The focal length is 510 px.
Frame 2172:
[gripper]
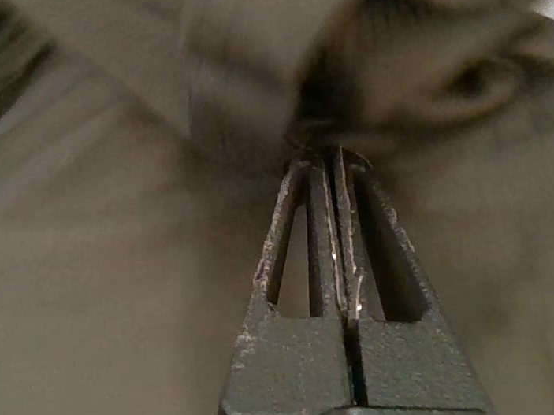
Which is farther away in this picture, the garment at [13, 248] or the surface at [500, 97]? The garment at [13, 248]
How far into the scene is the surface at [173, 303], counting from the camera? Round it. 16 cm
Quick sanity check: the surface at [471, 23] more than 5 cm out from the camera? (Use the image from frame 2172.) Yes
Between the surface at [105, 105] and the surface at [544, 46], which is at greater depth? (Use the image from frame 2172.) The surface at [105, 105]
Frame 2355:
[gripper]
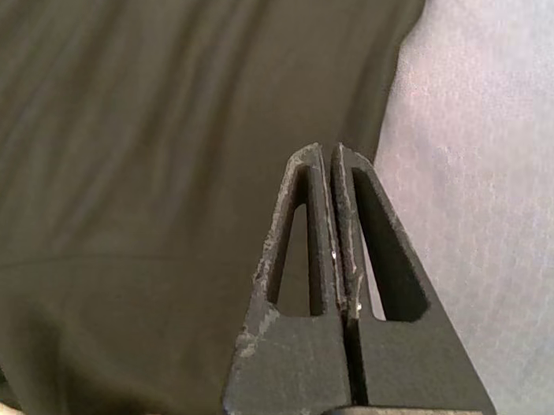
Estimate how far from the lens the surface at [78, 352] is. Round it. 23 cm
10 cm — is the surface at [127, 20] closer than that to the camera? No
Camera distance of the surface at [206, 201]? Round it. 20 cm
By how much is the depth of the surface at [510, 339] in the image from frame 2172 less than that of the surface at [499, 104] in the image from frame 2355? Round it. 8 cm
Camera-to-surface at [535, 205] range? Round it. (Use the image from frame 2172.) 13 cm
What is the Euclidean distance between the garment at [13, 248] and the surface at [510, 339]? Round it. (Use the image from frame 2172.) 14 cm
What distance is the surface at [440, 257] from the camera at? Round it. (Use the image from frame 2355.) 22 cm
